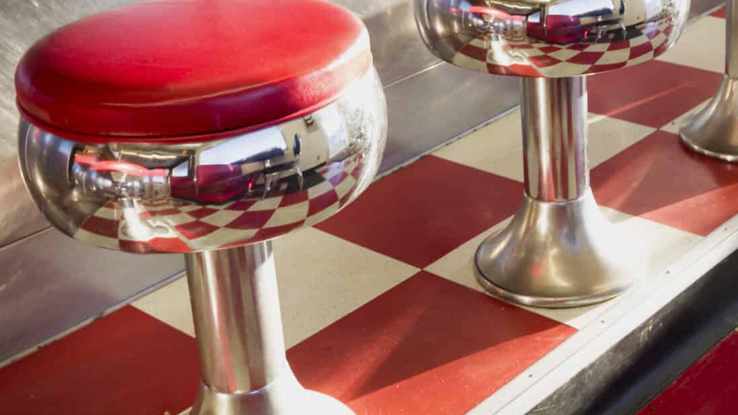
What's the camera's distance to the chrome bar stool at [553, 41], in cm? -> 204.6 centimeters
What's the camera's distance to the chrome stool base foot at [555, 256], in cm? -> 235.8 centimeters
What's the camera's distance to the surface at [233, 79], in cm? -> 173.5 centimeters
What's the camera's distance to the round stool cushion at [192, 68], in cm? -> 175.2 centimeters
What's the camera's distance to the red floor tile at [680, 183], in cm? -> 265.2 centimeters
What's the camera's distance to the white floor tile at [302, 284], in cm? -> 243.2 centimeters
